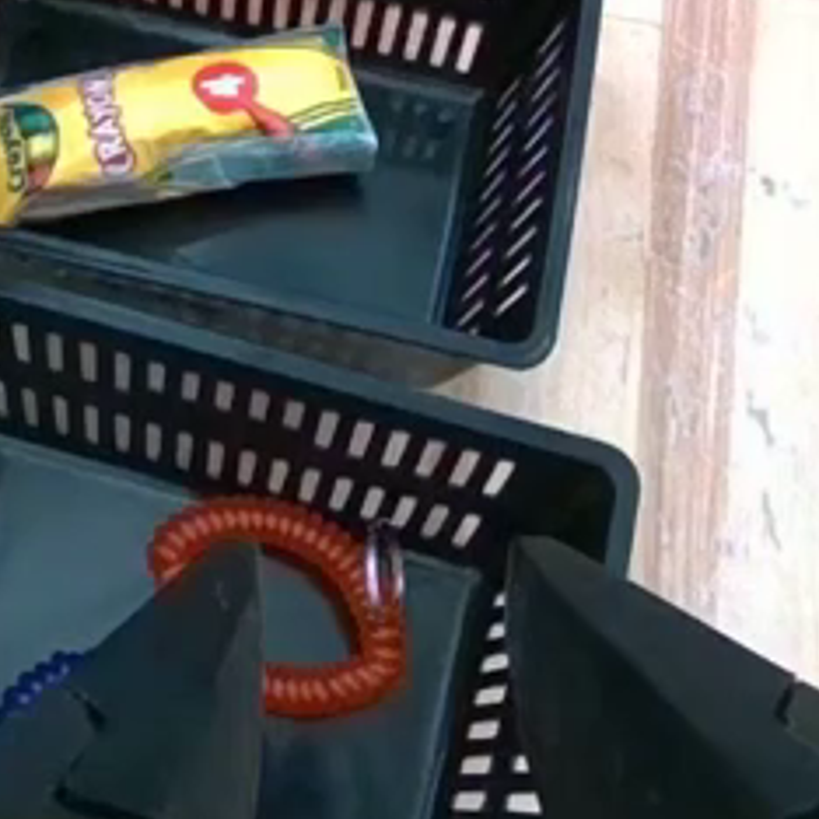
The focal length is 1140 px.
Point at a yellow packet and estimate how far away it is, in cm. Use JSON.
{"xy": [215, 120], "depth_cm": 25.9}
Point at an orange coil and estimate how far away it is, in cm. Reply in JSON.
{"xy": [316, 694], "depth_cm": 23.0}
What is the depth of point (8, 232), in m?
0.217
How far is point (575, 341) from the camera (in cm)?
27.5
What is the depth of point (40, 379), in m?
0.232
